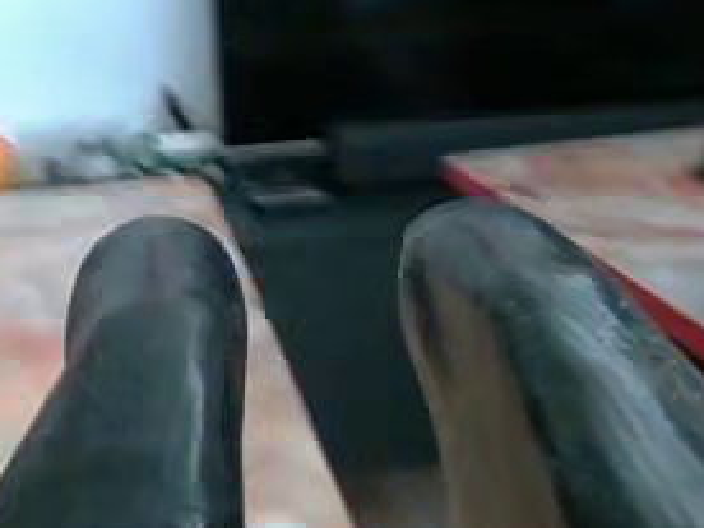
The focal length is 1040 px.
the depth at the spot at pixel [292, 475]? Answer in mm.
417
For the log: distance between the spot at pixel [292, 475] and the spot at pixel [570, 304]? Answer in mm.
349
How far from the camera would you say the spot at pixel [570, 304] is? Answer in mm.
81
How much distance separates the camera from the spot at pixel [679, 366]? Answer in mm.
79
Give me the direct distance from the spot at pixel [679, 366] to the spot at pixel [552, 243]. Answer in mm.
18
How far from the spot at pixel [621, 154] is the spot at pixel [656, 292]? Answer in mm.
360
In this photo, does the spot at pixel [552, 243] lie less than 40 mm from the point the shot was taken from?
No.
